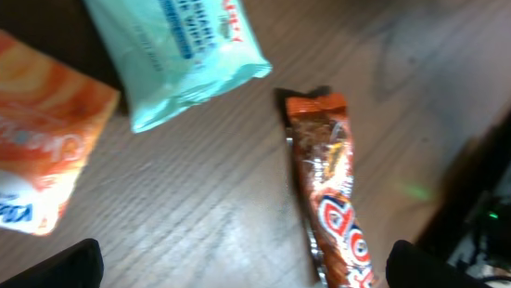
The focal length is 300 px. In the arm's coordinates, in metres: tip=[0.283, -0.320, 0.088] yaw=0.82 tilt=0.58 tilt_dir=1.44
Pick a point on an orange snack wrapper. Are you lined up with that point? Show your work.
Orange snack wrapper: pixel (29, 109)
Where the gripper would land: (165, 187)
Error right in the image ≈ -0.061 m
Error up in the image ≈ 0.046 m
Image right, in the arm's axes = (cos(yaw), sin(yaw)) = (cos(0.82), sin(0.82)) = (0.682, 0.731)
Image up, in the arm's axes = (-sin(yaw), cos(yaw)) = (-0.731, 0.682)
Move = error right * image right + error up * image up = -0.061 * (0.682, 0.731) + 0.046 * (-0.731, 0.682) = (-0.075, -0.013) m
Target = tip + move = (0.283, -0.320) + (-0.075, -0.013) = (0.208, -0.333) m
Distance to move = sqrt((-0.075)^2 + (-0.013)^2) = 0.076 m
Lined up (within 0.02 m)? 0.076 >= 0.02, so no
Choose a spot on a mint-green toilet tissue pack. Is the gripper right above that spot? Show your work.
Mint-green toilet tissue pack: pixel (172, 25)
Where the gripper would land: (165, 187)
Error right in the image ≈ -0.003 m
Error up in the image ≈ 0.085 m
Image right, in the arm's axes = (cos(yaw), sin(yaw)) = (cos(0.82), sin(0.82)) = (0.682, 0.731)
Image up, in the arm's axes = (-sin(yaw), cos(yaw)) = (-0.731, 0.682)
Move = error right * image right + error up * image up = -0.003 * (0.682, 0.731) + 0.085 * (-0.731, 0.682) = (-0.064, 0.056) m
Target = tip + move = (0.283, -0.320) + (-0.064, 0.056) = (0.219, -0.264) m
Distance to move = sqrt((-0.064)^2 + 0.056^2) = 0.085 m
Lined up (within 0.02 m)? 0.085 >= 0.02, so no
